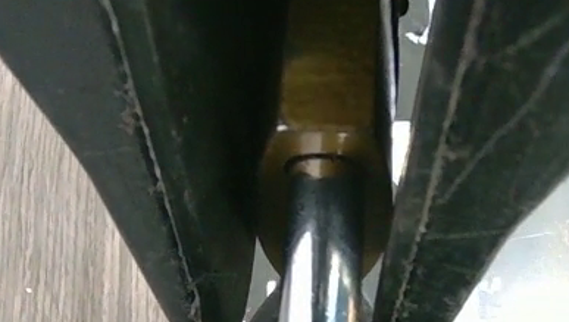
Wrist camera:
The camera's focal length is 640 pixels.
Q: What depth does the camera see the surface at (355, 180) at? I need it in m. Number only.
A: 0.079
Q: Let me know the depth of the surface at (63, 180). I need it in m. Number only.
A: 0.252
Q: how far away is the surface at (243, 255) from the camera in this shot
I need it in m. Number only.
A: 0.087
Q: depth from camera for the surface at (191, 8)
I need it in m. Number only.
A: 0.059
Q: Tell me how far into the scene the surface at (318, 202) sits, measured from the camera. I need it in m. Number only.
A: 0.076
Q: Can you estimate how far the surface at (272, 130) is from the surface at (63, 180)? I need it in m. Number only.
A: 0.194
